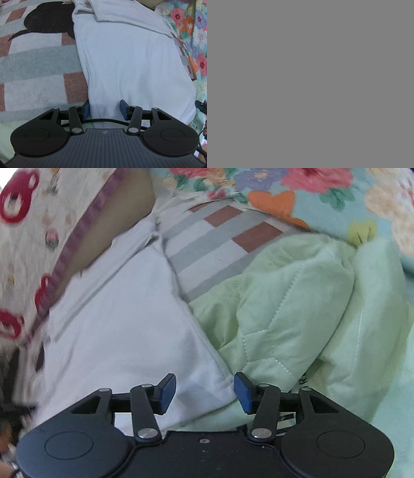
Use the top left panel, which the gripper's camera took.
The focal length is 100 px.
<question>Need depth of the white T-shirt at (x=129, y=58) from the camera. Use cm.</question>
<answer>Approximately 22.9 cm.</answer>
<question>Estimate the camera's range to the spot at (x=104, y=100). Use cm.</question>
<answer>Roughly 17.7 cm from the viewpoint.</answer>
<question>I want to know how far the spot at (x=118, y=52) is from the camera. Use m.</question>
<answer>Maybe 0.222 m.</answer>
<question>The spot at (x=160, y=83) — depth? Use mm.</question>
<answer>About 246 mm.</answer>
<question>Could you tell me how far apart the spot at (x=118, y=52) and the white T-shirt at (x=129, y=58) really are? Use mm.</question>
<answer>My estimate is 32 mm.</answer>
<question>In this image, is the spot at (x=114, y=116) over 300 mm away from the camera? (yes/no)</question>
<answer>no</answer>
